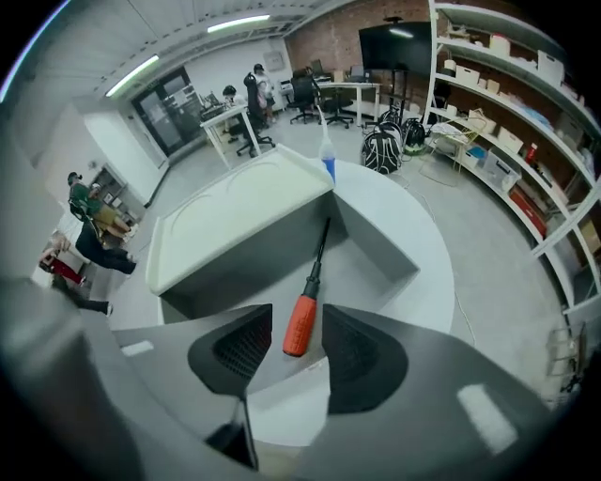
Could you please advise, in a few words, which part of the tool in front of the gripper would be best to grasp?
Grasp its red handle.

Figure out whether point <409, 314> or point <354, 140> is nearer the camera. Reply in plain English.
Point <409, 314> is closer to the camera.

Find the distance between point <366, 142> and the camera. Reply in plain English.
Roughly 107 centimeters.

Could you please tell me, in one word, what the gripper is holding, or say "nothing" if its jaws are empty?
Nothing

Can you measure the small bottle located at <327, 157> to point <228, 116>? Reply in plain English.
Close to 190 centimeters.

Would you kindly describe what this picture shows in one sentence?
A wide-angle view from a gripper shows a red-handled screwdriver in a grey and white box on a round white table, with people, desks and shelves in the room beyond.

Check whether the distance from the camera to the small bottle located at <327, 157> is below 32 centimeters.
Yes

